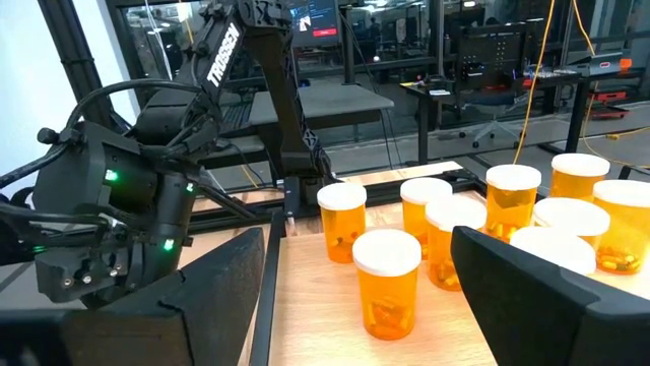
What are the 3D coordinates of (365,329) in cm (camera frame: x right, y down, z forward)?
(2.5, 10.9, 24.4)

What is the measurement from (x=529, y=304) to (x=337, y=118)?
3.471 ft

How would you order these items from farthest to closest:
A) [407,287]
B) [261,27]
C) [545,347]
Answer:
1. [261,27]
2. [407,287]
3. [545,347]

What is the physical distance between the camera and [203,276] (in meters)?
0.071

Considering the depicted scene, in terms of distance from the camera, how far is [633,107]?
4.060 metres

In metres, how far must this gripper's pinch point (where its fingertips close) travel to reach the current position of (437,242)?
0.169

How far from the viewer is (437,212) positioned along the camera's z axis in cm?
26.0

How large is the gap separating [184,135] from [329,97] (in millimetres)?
1090

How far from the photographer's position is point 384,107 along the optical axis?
3.619 feet

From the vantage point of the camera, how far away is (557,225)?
0.232 metres

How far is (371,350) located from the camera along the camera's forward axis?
228 millimetres

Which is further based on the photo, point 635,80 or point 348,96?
point 635,80

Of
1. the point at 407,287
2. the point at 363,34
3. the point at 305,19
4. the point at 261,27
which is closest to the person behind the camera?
the point at 407,287

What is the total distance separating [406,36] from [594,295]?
3823mm

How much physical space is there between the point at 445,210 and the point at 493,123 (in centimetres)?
363.1

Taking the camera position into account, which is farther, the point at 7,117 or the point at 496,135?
the point at 496,135

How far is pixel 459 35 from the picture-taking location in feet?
7.151

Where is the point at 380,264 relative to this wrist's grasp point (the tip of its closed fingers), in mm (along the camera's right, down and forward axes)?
(20, 33, 99)

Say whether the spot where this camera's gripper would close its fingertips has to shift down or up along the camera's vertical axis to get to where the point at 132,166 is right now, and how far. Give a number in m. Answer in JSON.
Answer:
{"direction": "up", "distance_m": 0.032}

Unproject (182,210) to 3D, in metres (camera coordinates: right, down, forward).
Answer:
(-0.134, 0.025, 0.296)

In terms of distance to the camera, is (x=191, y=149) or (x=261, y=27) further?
(x=261, y=27)

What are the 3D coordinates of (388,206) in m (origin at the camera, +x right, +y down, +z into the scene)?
(0.120, 0.050, 0.697)

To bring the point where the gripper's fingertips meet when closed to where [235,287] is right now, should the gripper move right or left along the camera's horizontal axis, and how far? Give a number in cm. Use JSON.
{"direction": "left", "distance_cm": 3.4}

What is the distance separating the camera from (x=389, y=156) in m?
3.264

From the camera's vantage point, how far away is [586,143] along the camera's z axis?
320.3cm

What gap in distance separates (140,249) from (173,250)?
0.028 metres

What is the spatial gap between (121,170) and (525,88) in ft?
8.854
